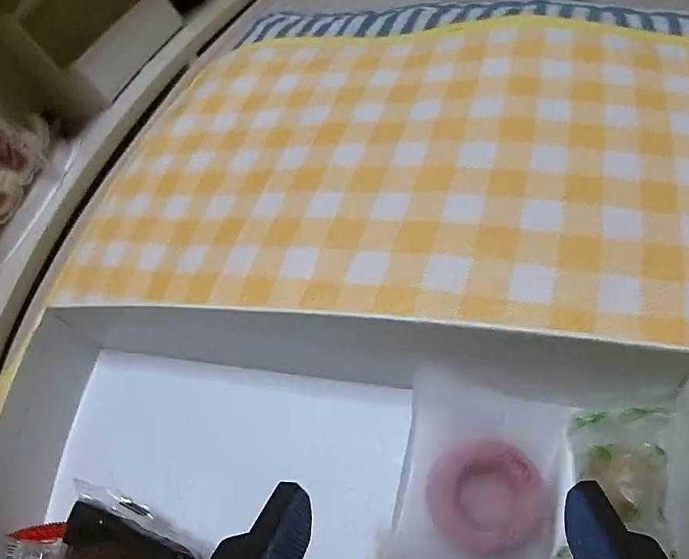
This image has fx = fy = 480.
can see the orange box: no
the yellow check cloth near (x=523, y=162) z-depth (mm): 234
